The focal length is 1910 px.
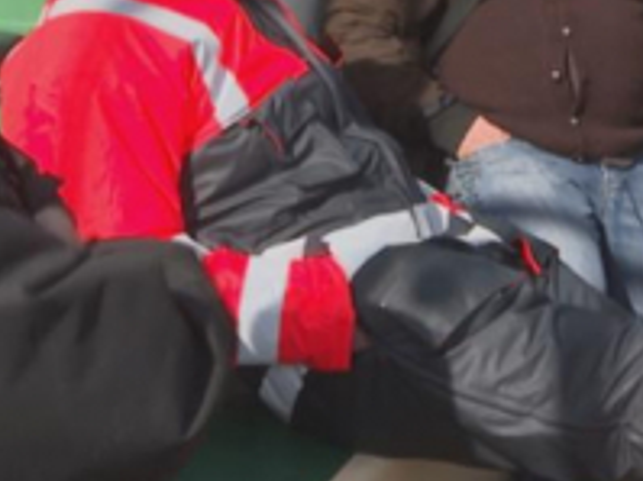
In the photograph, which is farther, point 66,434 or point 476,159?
point 476,159

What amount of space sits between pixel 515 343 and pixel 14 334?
133cm

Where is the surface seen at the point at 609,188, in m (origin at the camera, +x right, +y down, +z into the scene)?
(0.55, -0.10, 3.64)

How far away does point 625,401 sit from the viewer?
9.04 feet

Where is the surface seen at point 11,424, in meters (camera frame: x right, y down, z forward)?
(-0.26, 0.15, 1.60)

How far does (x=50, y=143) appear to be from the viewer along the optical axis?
2750 mm

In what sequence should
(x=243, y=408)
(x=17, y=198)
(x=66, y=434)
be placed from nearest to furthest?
(x=66, y=434) < (x=17, y=198) < (x=243, y=408)

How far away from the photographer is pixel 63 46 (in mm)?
2782

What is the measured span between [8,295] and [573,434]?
1.35 metres

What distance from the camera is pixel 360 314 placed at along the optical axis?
112 inches

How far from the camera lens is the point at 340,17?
3.71 metres

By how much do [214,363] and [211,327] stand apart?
3 centimetres

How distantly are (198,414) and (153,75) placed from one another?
118cm

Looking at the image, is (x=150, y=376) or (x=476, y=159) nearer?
(x=150, y=376)

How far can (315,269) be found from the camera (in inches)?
103

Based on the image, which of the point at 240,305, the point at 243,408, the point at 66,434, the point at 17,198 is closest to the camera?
the point at 66,434

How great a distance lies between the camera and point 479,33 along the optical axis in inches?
145

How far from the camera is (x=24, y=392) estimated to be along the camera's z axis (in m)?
1.60

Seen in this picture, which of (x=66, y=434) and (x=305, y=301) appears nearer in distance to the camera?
(x=66, y=434)

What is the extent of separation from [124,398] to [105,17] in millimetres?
1248

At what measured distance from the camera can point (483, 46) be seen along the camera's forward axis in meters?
3.67

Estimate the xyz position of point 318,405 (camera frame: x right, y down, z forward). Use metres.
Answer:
(-0.01, 0.26, 3.06)

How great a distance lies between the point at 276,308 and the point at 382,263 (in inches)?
13.0
